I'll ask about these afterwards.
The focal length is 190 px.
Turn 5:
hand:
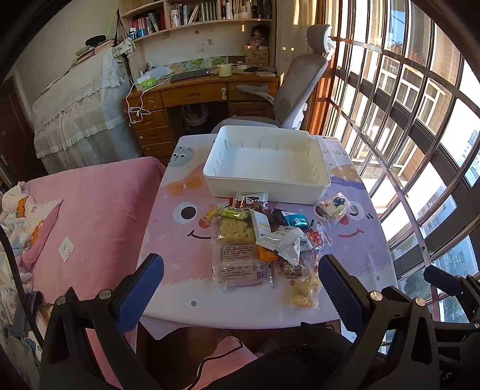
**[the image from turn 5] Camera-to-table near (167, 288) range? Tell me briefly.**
40 centimetres from the camera.

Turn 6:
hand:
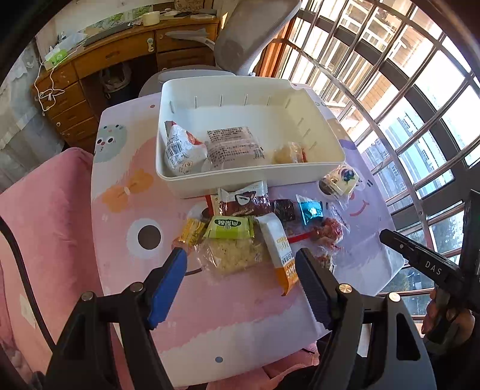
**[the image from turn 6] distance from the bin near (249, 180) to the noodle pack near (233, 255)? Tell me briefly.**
Straight line: 12 centimetres.

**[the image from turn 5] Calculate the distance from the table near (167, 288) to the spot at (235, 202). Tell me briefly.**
Close to 29 centimetres.

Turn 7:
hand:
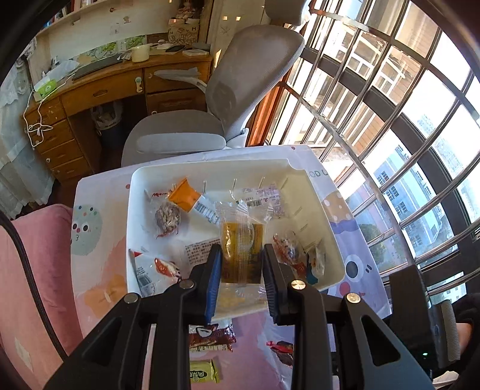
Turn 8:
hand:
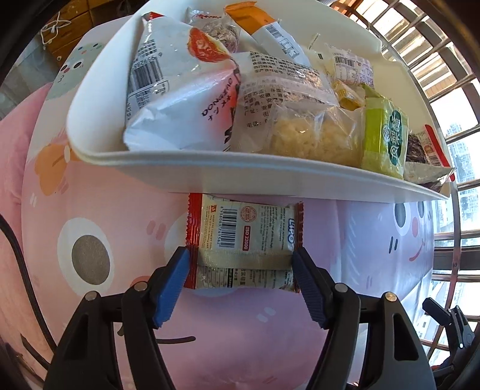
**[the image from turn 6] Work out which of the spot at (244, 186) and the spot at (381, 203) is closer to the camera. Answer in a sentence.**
The spot at (244, 186) sits closer.

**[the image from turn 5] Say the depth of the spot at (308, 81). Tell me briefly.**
Roughly 64 centimetres from the viewpoint.

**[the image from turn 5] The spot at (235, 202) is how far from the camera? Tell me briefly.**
51 centimetres or so.

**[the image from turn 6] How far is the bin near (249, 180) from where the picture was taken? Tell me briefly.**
Estimated at 29 centimetres.

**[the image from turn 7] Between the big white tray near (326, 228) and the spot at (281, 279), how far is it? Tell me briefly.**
Around 24 centimetres, point to point.

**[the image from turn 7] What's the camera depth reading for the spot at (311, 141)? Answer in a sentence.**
It's roughly 65 centimetres from the lens.

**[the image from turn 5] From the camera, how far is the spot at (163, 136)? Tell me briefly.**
Looks like 142 centimetres.

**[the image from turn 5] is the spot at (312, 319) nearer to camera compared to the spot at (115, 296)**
nope

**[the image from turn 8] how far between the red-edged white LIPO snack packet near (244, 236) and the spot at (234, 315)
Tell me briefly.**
Around 6 centimetres, point to point.

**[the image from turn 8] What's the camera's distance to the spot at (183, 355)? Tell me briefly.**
Looks like 10 centimetres.

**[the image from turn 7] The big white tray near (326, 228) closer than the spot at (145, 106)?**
yep

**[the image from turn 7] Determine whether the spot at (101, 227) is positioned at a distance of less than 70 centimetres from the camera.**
yep

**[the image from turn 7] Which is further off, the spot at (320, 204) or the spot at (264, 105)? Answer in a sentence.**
The more distant is the spot at (264, 105).

